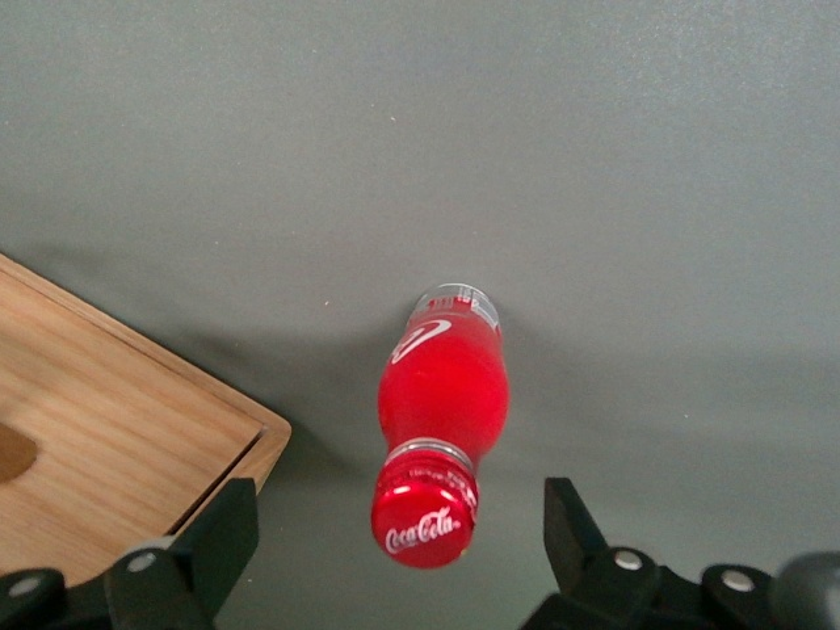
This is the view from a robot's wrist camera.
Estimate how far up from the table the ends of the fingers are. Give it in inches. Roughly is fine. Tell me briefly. I'd estimate 6 inches.
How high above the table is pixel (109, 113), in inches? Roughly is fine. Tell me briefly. It's 0 inches up.
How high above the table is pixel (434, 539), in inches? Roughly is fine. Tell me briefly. Its height is 7 inches.
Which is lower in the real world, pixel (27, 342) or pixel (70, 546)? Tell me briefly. Pixel (27, 342) is lower.
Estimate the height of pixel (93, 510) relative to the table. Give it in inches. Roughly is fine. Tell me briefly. Its height is 5 inches.
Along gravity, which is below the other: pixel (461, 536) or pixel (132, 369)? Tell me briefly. Pixel (132, 369) is lower.
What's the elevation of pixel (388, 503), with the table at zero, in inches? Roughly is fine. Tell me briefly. It's 7 inches up.
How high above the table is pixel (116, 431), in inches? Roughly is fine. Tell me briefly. Its height is 3 inches.
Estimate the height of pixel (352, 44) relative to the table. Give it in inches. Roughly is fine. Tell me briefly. Its height is 0 inches.
